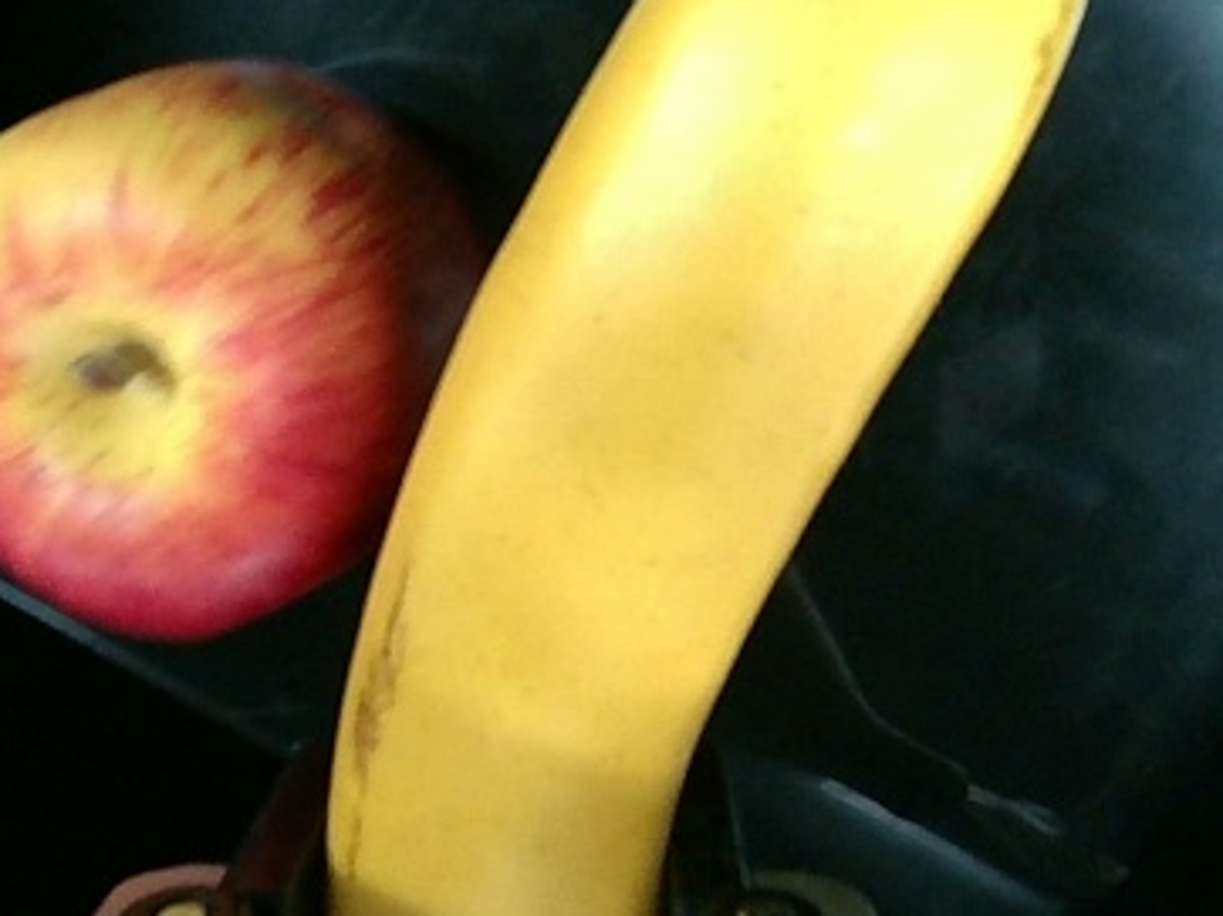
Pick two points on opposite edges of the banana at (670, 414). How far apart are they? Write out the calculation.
Physical size ≈ 3.5 cm
Opposite edges: (465, 331), (828, 479)
Apparent size = √((828 − 465)² + (479 − 331)²) = 392 px
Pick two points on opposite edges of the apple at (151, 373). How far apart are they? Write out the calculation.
Physical size ≈ 7.1 cm
Opposite edges: (62, 605), (271, 63)
Apparent size = √((271 − 62)² + (605 − 63)²) = 581 px
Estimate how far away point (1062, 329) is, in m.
0.191
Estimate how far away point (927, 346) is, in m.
0.196
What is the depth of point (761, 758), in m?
0.219
